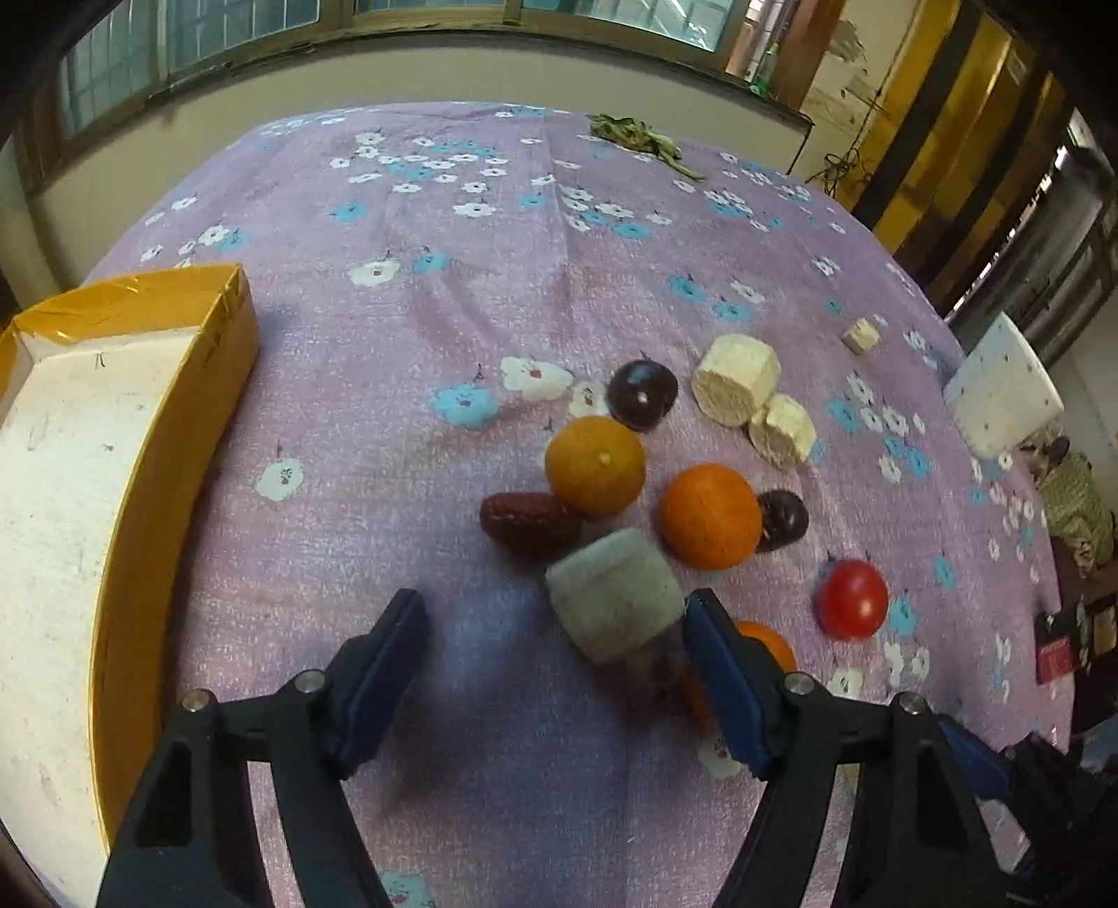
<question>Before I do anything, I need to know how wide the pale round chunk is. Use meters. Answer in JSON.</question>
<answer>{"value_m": 0.031}</answer>
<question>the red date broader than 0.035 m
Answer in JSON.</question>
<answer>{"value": false}</answer>
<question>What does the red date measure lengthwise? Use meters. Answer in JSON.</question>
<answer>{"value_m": 0.031}</answer>
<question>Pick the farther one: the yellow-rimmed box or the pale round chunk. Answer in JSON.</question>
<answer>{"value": "yellow-rimmed box"}</answer>
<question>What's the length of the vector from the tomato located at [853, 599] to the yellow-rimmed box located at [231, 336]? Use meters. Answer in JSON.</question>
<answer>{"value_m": 0.251}</answer>
